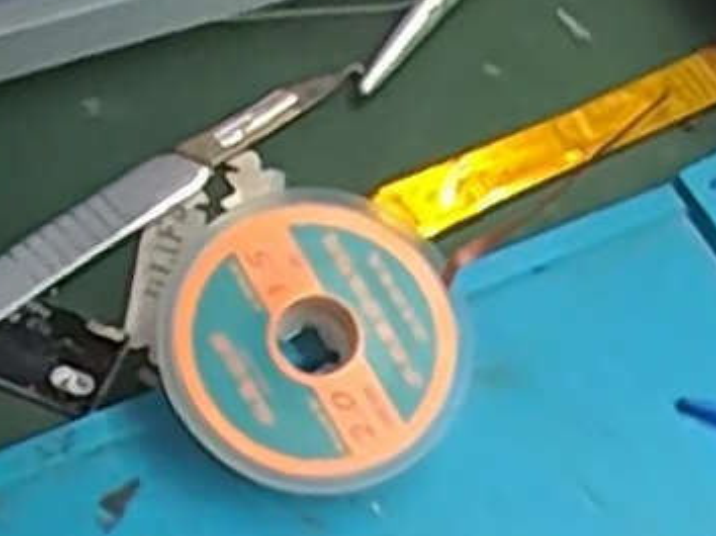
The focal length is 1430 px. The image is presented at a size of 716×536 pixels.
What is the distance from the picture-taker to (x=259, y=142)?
0.802ft

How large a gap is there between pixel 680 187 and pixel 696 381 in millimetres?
35

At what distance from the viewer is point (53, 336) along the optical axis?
222 mm

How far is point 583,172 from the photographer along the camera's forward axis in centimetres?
24.9

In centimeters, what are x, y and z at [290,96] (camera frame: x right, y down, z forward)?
(-1.2, -3.0, 24.8)

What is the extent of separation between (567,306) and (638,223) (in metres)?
0.02

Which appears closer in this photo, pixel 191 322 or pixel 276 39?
pixel 191 322

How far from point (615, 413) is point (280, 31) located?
3.49 inches

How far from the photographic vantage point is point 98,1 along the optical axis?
0.771 ft

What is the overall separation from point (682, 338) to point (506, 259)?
31 millimetres

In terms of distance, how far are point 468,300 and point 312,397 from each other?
3.6cm

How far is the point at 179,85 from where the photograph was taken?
249mm

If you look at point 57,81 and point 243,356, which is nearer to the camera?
point 243,356

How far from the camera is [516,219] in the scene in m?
0.24

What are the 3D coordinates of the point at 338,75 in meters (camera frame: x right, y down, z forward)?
(-0.003, -0.033, 0.250)

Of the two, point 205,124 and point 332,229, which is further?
point 205,124

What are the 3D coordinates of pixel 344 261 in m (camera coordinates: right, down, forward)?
(-0.002, -0.001, 0.215)

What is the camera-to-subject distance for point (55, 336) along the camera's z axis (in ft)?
0.73

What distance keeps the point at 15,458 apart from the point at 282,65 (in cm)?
8.4

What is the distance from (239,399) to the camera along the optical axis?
206 mm

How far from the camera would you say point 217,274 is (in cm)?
21.1
